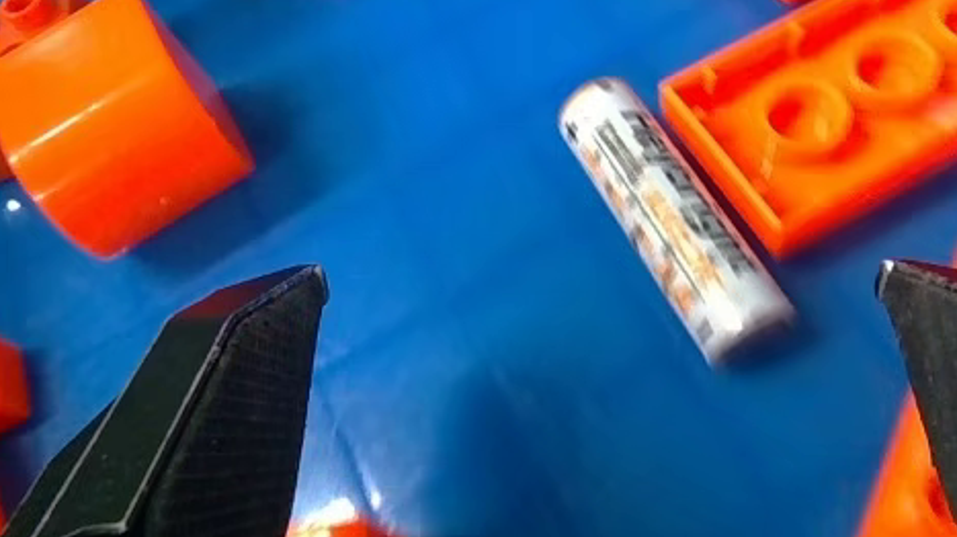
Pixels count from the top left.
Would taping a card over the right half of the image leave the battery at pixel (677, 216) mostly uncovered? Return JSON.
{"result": "no"}

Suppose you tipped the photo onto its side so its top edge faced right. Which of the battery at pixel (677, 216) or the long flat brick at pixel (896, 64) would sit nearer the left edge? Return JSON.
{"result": "the battery"}

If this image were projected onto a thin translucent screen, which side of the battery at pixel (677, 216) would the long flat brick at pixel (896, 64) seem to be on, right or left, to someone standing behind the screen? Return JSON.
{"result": "left"}

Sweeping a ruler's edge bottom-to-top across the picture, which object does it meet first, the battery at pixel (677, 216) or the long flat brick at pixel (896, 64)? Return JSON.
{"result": "the battery"}

